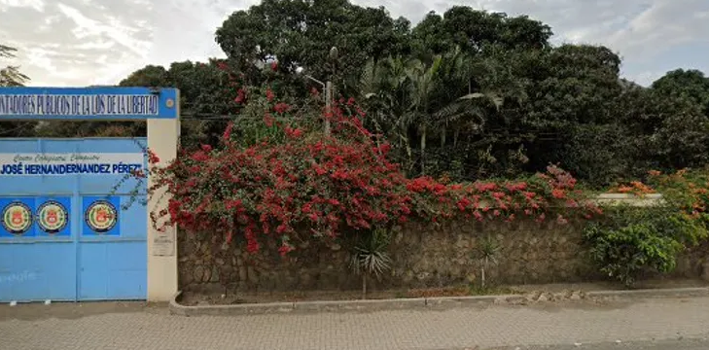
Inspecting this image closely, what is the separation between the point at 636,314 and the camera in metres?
8.41

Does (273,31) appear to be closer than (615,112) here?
No

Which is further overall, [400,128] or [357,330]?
[400,128]

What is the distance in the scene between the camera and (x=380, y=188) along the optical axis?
911 cm

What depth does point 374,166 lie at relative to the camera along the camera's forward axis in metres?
9.35

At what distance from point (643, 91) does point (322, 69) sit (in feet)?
45.4

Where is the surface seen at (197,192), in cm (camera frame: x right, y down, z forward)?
(-250, 29, 866)

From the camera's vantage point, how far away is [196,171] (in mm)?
8891

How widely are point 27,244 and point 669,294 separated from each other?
11.0 meters

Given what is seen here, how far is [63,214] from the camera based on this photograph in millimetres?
9061

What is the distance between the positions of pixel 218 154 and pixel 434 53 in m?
17.3

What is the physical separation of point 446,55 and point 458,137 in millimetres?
3145

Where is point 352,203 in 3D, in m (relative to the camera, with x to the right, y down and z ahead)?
(-0.03, 0.46, 8.67)

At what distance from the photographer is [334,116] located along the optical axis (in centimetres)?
999

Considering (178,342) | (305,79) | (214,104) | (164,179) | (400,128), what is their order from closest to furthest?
(178,342) → (164,179) → (400,128) → (305,79) → (214,104)

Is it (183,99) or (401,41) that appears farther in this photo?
(183,99)

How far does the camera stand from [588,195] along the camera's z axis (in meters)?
10.2

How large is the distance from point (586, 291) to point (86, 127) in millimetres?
27312

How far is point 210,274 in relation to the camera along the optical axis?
31.0ft

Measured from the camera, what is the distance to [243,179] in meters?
8.71

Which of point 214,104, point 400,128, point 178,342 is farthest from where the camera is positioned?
point 214,104

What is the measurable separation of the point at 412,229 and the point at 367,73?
11.0 meters

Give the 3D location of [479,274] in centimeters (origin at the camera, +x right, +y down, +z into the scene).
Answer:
(234, 186, 1010)
